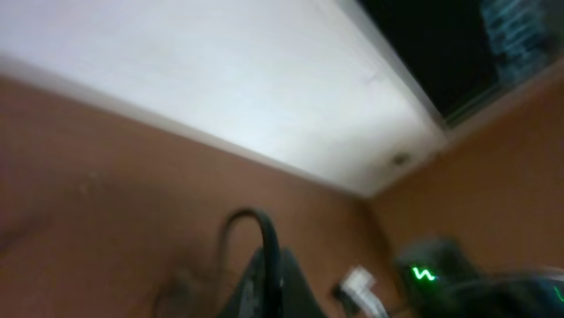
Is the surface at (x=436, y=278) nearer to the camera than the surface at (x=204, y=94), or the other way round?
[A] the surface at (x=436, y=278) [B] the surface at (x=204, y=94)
A

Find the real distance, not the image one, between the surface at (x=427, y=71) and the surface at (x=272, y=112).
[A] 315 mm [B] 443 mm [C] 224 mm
B

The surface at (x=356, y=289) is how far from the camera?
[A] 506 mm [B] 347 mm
B

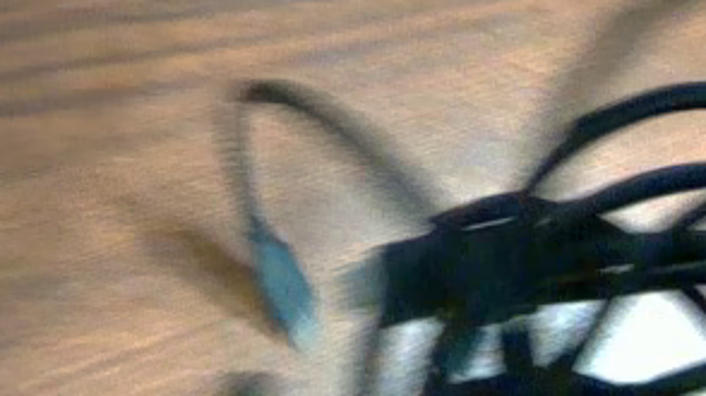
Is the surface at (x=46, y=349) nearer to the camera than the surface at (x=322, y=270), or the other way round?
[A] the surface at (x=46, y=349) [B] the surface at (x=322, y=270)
A

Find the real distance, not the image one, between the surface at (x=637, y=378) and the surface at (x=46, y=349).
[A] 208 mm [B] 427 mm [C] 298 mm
A

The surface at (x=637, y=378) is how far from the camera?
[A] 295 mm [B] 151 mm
A

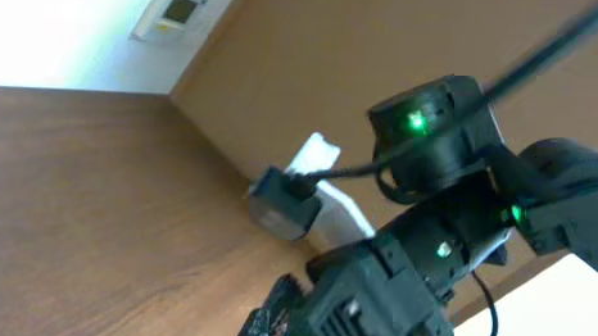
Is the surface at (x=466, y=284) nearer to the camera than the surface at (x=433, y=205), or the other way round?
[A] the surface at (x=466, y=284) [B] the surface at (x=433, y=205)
B

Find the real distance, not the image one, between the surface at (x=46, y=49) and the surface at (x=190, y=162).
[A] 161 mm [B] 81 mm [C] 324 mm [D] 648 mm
C

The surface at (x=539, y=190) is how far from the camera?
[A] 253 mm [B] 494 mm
A

